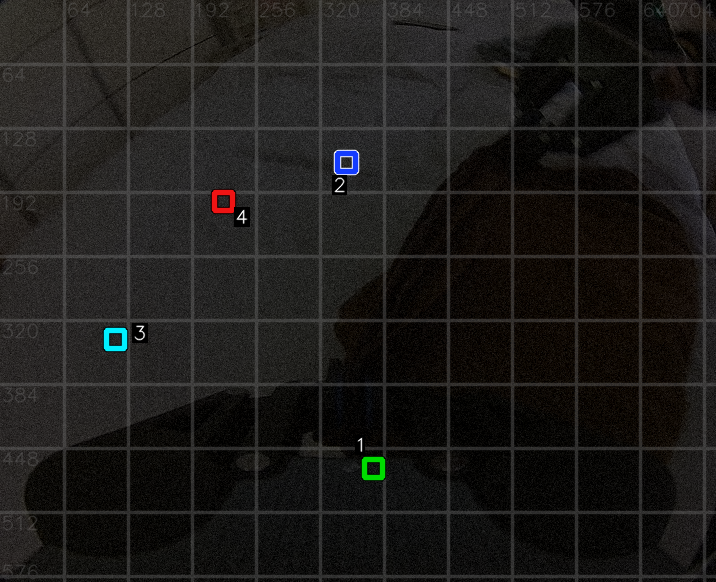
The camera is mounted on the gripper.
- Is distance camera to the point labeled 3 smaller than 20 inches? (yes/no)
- Yes
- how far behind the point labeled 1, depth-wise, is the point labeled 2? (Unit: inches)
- 12.8 inches
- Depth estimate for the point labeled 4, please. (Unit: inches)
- 15.3 inches
